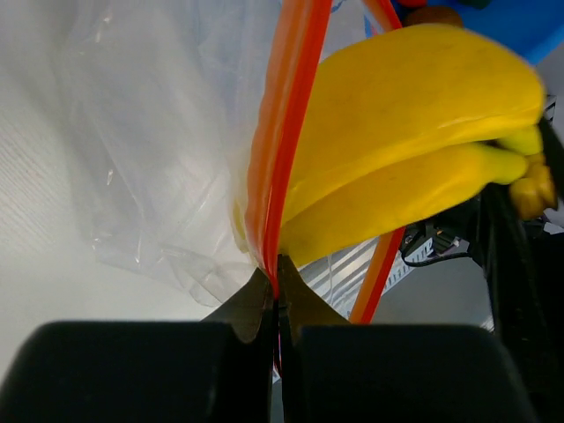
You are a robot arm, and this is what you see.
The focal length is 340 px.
(1) please estimate depth for point (417, 121)
(in inches) Tell me briefly.
Solution: 4.7 inches from the camera.
(2) Any zip-top bag in view? Yes or no?
Solution: Yes
(3) Does point (188, 285) sit beyond the 10 inches mark from the camera? Yes or no?
Solution: Yes
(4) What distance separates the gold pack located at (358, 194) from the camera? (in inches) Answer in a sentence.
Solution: I can't tell, because I don't see any gold pack.
